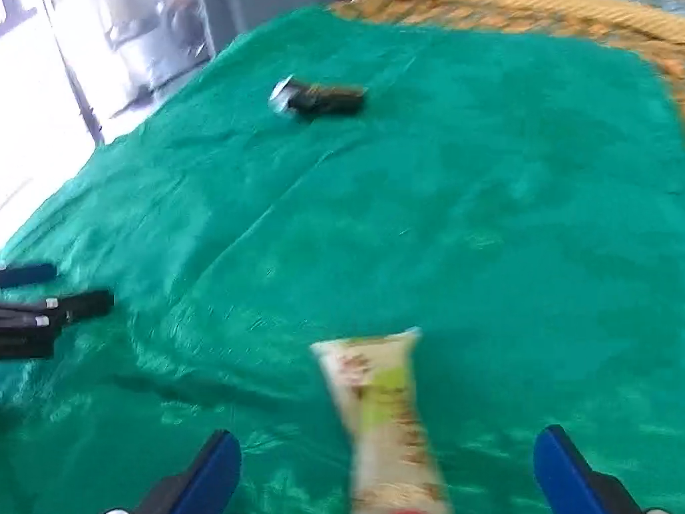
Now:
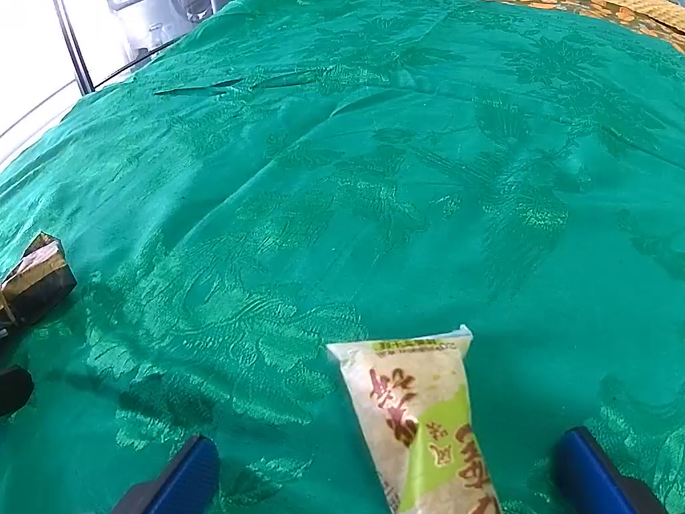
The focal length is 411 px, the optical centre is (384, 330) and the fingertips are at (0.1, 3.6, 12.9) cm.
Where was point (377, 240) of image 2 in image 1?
[353, 267]
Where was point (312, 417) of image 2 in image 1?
[303, 395]
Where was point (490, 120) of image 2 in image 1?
[451, 156]
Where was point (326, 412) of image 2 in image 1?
[312, 391]
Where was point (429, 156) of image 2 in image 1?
[397, 194]
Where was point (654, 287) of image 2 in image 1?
[582, 288]
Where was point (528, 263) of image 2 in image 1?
[471, 277]
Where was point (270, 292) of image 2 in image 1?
[272, 311]
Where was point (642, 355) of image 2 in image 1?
[564, 344]
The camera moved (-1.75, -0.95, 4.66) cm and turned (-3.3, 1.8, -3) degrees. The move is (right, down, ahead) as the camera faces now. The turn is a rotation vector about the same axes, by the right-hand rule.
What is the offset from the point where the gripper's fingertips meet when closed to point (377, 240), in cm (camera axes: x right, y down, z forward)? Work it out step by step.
Same point in image 1: (353, 267)
Lens distortion: small
Corrected for the turn = (353, 267) rotated by (3.3, -1.8, 3) degrees = (344, 240)
Disparity in x = 344 − 377 = -33 px
Pixels from centre = 344 − 384 = -40 px
Depth = (focal length × move right − pixels from centre × move ahead) / disparity = (411 × (-1.75) − (-40) × 4.66) / (-33) = (-719.25 − (-186.4)) / (-33) = -532.85 / (-33) = 16.1 cm
Right of the camera = (x − centre x) × depth / focal length = (377 − 384) × 16.1 / 411 = -0.3 cm
Down from the camera = (y − centre y) × depth / focal length = (240 − 330) × 16.1 / 411 = -3.5 cm
Offset = (right, down, depth) − fingertips = (-0.3, -3.5, 16.1) − (0.1, 3.6, 12.9) = (-0.4, -7.1, 3.2) cm
Between the fingers? no
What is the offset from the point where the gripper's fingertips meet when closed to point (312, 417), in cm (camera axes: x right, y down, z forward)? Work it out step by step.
Same point in image 1: (303, 395)
Lens distortion: small
Corrected for the turn = (303, 395) rotated by (3.3, -1.8, 3) degrees = (287, 367)
Disparity in y = 367 − 417 = -50 px
Pixels from centre = 367 − 330 = 37 px
Depth = (focal length × move down − pixels from centre × move ahead) / disparity = (411 × (-0.95) − 37 × 4.66) / (-50) = (-390.45 − 172.42) / (-50) = -562.87 / (-50) = 11.3 cm
Right of the camera = (x − centre x) × depth / focal length = (312 − 384) × 11.3 / 411 = -2.0 cm
Down from the camera = (y − centre y) × depth / focal length = (417 − 330) × 11.3 / 411 = 2.4 cm
Offset = (right, down, depth) − fingertips = (-2.0, 2.4, 11.3) − (0.1, 3.6, 12.9) = (-2.1, -1.2, -1.6) cm
Between the fingers? maybe
